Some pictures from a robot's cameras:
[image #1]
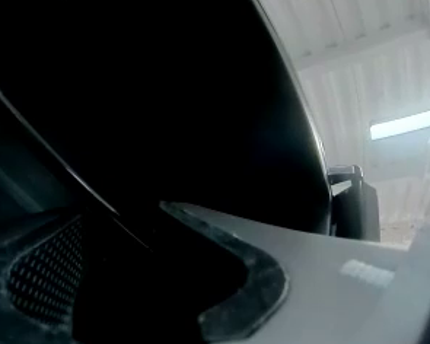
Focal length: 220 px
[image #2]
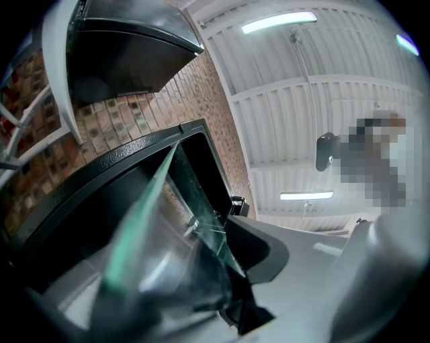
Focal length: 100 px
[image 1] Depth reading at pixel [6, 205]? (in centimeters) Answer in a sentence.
Pixel [6, 205] appears at a camera distance of 21.5 cm.
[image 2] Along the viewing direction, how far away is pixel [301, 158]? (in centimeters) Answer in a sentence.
Pixel [301, 158] is at a depth of 173.6 cm.
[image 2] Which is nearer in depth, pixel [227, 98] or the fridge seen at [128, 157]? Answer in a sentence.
From the camera's viewpoint, the closer of pixel [227, 98] and the fridge seen at [128, 157] is the fridge seen at [128, 157].
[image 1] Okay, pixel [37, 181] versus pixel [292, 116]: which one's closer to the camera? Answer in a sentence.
For pixel [37, 181] versus pixel [292, 116], closer to the camera is pixel [292, 116].
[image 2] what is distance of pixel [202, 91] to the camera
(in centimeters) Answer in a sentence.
Pixel [202, 91] appears at a camera distance of 89.7 cm.
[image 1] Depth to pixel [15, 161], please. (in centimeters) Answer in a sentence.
Pixel [15, 161] is at a depth of 22.0 cm.
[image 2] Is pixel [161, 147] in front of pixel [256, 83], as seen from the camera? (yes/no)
yes
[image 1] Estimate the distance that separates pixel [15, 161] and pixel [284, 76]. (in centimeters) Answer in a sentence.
The vector from pixel [15, 161] to pixel [284, 76] has a length of 33.3 cm.
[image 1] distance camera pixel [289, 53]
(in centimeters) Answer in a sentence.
Relative to the camera, pixel [289, 53] sits at a depth of 194.0 cm.
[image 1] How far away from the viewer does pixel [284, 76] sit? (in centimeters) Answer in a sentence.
The estimated depth of pixel [284, 76] from the camera is 17.3 cm.
